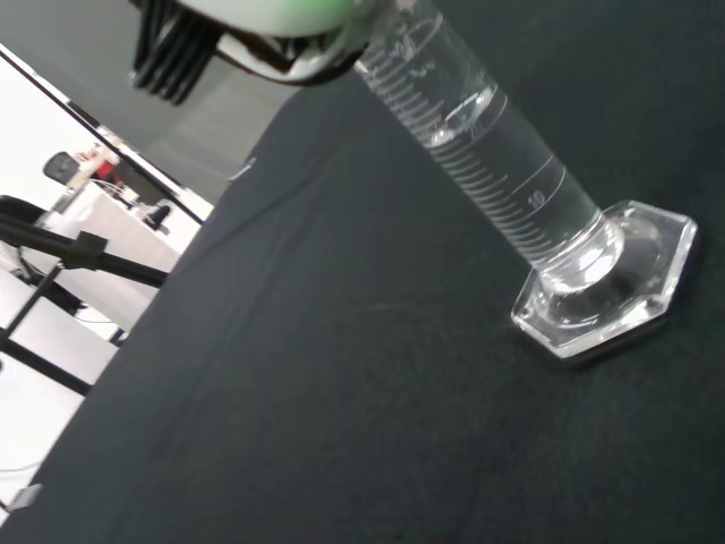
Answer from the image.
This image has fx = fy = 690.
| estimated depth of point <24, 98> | 6.128 meters |
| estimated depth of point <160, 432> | 0.422 meters |
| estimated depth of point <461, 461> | 0.216 meters |
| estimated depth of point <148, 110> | 2.113 meters |
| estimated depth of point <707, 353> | 0.178 meters |
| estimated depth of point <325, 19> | 0.162 meters |
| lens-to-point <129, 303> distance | 2.656 meters |
